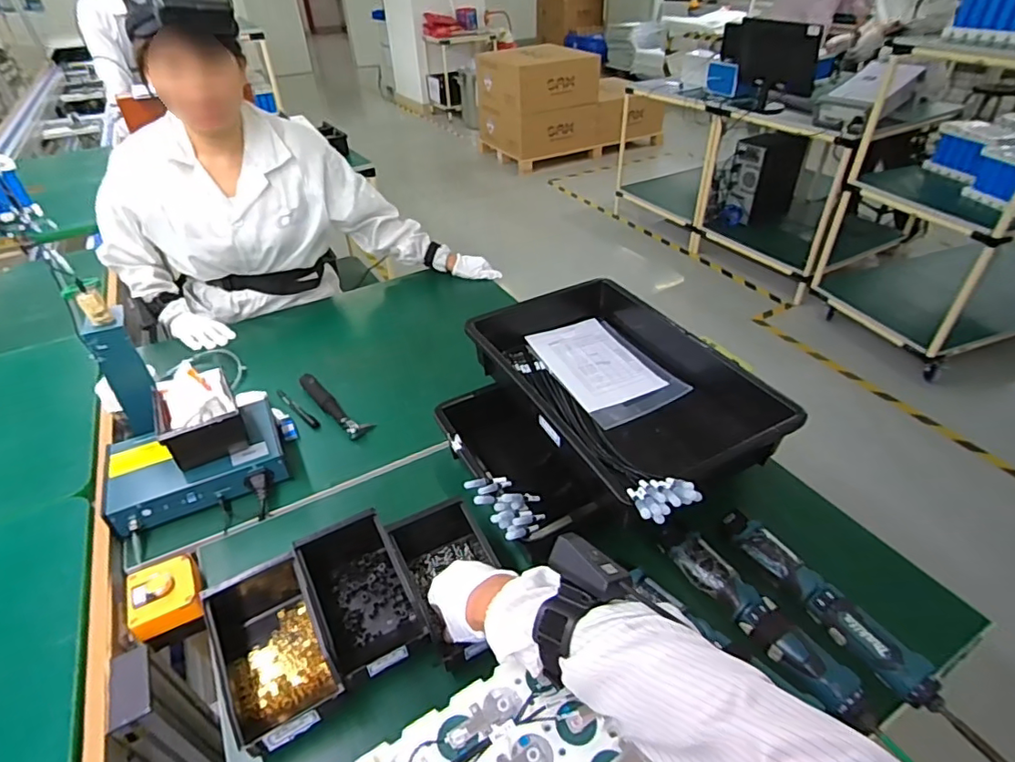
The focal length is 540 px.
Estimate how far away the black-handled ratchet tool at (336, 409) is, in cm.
96.2
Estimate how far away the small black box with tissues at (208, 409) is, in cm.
81.3
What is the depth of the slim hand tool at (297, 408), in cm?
96.4
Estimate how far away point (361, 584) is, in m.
0.62
